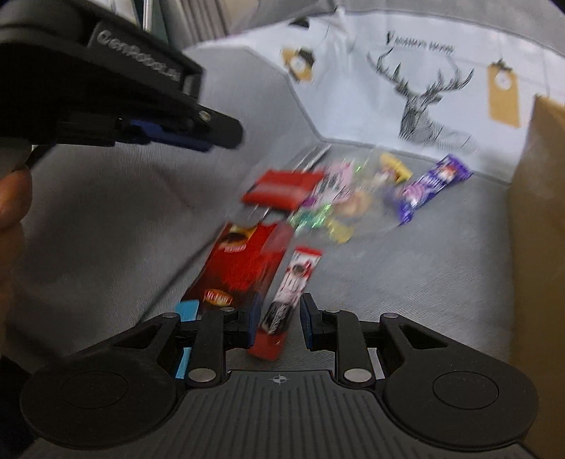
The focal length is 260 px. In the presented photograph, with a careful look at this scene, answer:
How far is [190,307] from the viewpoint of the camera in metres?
0.21

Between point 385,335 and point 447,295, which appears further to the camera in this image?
point 447,295

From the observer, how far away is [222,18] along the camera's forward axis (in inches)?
25.99

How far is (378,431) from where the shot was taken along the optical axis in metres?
0.04

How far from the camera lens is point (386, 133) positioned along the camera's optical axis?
1.124ft

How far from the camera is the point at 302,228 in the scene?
255mm

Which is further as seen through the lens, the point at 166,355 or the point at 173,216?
the point at 173,216

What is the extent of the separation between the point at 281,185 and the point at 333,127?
16.2 cm

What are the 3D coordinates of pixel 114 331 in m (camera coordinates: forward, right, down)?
(0.170, -0.133, 0.076)

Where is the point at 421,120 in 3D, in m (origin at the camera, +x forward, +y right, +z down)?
(0.331, 0.212, -0.175)

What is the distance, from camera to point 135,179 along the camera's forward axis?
0.598 ft

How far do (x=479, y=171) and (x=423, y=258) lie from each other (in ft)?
0.58

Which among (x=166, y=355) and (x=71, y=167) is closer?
(x=166, y=355)

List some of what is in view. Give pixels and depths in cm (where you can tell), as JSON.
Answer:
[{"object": "large red box", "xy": [240, 265], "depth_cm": 23.4}, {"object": "red-and-white bar", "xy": [292, 286], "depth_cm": 21.2}, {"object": "red flat pack", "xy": [282, 186], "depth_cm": 27.2}, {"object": "purple bar", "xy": [428, 188], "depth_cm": 23.5}, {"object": "cardboard box", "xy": [536, 211]}]

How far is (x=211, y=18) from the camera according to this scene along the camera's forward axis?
62.9 centimetres

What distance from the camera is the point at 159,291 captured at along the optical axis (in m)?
0.21

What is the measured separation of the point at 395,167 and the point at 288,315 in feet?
0.63

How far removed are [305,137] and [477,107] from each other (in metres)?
0.29
